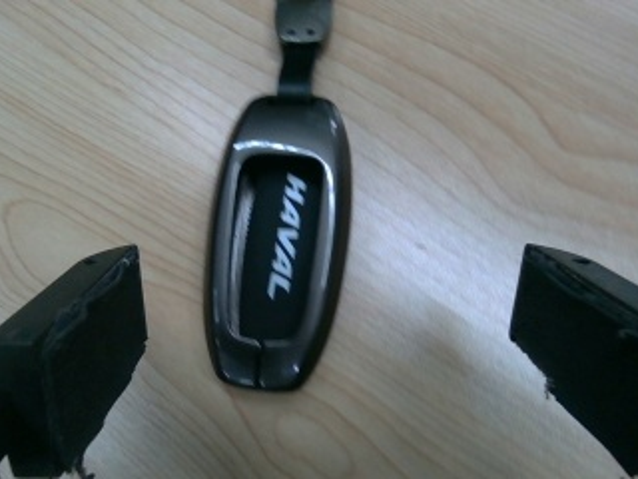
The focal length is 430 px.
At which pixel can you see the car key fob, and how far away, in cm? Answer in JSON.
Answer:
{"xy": [280, 270], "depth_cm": 12.7}

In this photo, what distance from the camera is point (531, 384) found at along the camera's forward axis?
4.98 inches

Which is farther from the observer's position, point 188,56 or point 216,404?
point 188,56

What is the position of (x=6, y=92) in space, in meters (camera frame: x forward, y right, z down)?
(0.161, -0.123, -0.058)

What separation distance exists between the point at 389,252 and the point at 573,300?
0.064 metres

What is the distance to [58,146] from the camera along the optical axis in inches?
6.05

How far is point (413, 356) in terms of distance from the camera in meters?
0.130

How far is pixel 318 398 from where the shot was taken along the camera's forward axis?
0.418ft

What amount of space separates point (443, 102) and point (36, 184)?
0.147m

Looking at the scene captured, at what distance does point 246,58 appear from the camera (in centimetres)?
16.0

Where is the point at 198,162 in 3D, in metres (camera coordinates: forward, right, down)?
(0.149, -0.042, -0.027)

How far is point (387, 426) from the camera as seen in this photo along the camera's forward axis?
0.125 meters

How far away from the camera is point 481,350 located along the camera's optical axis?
0.424 feet

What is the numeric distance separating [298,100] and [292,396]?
0.296 ft

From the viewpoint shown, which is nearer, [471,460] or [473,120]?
[471,460]

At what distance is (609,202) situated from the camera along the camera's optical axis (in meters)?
0.140

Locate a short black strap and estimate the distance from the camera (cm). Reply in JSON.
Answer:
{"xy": [302, 30], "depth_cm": 15.0}

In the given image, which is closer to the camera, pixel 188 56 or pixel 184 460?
pixel 184 460

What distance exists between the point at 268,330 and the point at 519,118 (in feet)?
0.353
